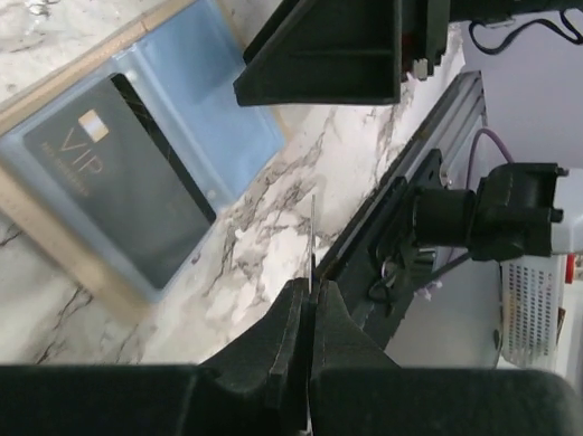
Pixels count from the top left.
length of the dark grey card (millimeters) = 85
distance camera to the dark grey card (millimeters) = 182
